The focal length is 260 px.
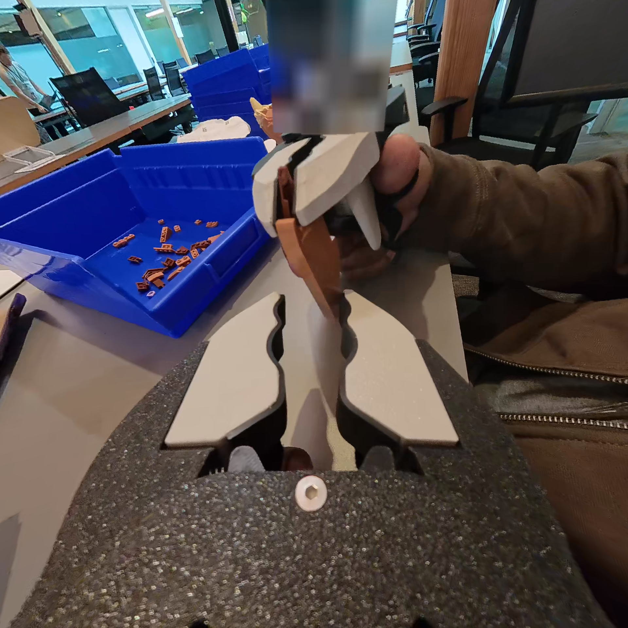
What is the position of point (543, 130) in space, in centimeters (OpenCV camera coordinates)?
(57.9, -46.3, 66.4)

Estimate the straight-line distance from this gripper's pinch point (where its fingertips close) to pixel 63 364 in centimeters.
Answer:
26.3

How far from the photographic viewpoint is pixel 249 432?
0.066 meters

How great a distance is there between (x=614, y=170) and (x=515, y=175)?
98 mm

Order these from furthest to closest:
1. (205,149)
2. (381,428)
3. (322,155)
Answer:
(205,149) > (322,155) > (381,428)

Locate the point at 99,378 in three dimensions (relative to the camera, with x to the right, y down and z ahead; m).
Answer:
(-0.186, 0.056, 0.229)

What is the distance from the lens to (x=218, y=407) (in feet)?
0.231

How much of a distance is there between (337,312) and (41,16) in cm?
809.3

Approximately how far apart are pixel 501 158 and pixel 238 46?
1251 millimetres

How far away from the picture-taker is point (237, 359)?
8.6cm

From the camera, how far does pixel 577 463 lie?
5.62 inches

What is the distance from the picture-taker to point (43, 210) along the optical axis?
333mm

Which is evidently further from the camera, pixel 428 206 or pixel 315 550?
pixel 428 206

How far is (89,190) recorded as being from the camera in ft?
1.217

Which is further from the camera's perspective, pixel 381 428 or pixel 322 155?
pixel 322 155

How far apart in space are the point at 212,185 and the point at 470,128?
170.1 centimetres

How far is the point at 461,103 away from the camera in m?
1.243

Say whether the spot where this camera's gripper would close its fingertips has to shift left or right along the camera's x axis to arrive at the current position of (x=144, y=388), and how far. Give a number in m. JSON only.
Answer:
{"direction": "left", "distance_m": 0.136}

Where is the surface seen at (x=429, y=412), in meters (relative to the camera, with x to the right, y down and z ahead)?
(0.030, 0.026, 0.069)

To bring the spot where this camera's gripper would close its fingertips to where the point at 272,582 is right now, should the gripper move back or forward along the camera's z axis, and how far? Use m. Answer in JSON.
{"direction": "back", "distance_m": 0.104}

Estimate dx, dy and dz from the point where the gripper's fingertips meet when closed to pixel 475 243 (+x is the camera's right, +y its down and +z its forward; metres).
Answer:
(0.150, -0.056, 0.099)

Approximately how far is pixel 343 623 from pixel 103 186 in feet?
1.711

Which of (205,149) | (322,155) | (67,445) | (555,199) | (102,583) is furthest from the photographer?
(205,149)

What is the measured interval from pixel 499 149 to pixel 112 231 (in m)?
1.492

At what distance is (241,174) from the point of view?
0.311 metres

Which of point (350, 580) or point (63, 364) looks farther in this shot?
point (63, 364)

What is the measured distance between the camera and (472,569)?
41 mm
